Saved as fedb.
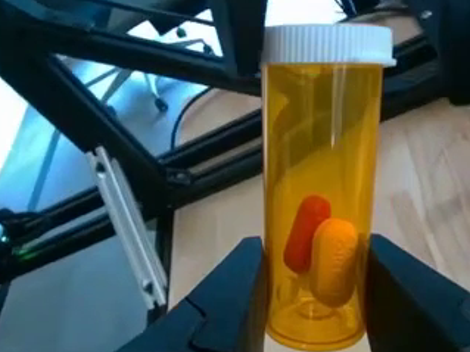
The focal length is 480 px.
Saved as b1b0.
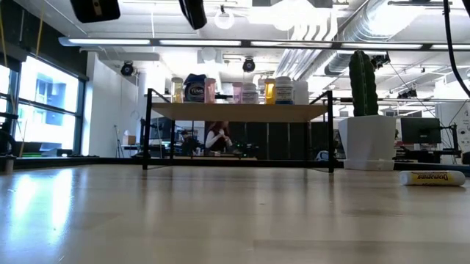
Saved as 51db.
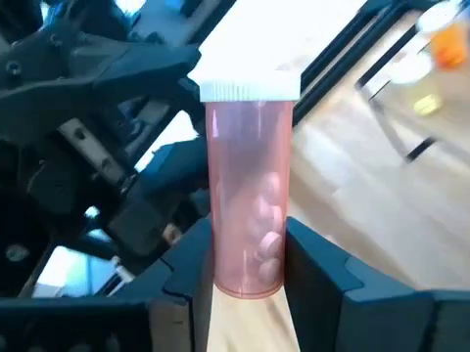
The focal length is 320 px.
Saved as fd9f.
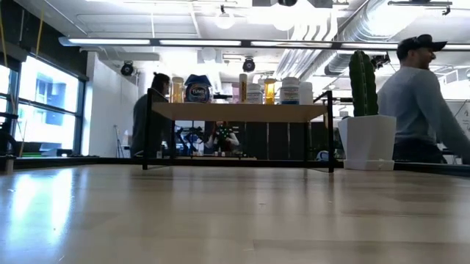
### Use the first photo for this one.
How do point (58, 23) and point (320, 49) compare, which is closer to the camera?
Point (320, 49).

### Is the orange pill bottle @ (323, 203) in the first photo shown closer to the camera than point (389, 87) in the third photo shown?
Yes.

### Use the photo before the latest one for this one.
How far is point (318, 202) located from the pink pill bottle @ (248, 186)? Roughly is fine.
~46 centimeters.

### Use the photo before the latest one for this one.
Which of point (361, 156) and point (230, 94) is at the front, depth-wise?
Point (230, 94).

